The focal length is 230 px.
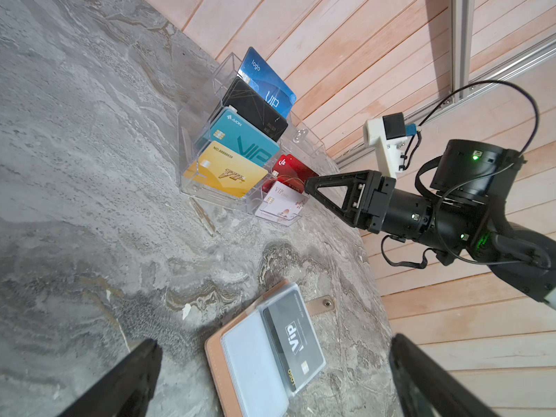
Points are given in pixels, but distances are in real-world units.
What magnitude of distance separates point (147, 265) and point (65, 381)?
3.14 inches

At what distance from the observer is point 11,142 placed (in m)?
0.151

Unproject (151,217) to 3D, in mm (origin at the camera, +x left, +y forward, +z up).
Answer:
(114, 209, -7)

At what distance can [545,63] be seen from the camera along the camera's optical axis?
0.614m

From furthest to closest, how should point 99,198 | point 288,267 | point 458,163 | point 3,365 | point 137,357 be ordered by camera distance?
point 288,267 > point 458,163 > point 99,198 > point 3,365 > point 137,357

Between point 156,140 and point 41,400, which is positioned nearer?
point 41,400

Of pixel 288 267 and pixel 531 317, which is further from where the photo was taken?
pixel 531 317

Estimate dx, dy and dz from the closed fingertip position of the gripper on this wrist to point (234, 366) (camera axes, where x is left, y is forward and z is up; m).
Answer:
(0.036, 0.111, -0.077)

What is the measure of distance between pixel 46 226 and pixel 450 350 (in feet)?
2.791

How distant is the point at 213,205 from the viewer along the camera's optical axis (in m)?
0.274

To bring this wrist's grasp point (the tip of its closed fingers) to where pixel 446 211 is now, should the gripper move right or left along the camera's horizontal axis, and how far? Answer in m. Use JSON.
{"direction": "right", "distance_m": 0.208}

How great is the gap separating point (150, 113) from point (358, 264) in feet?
1.815

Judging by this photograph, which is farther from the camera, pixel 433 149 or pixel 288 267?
pixel 433 149

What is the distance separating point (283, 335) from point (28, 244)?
0.229m

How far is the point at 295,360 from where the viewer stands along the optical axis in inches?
10.22

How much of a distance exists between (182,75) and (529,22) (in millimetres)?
773

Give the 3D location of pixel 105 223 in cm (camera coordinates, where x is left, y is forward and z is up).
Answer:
(13.3, 17.7, -1.1)

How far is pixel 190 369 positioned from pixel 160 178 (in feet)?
0.539

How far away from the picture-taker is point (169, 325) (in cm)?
18.7

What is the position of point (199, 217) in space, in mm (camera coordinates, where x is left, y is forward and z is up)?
(85, 251, -9)

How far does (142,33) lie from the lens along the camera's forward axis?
0.286 m

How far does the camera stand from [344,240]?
1.947ft

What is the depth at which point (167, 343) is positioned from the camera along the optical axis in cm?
18.1

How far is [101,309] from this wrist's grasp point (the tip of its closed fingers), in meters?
0.134

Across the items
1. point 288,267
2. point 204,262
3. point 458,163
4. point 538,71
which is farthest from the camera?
point 538,71

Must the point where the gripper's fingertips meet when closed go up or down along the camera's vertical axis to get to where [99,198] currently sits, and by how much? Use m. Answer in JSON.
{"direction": "up", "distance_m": 0.061}

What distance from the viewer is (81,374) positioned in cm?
13.6
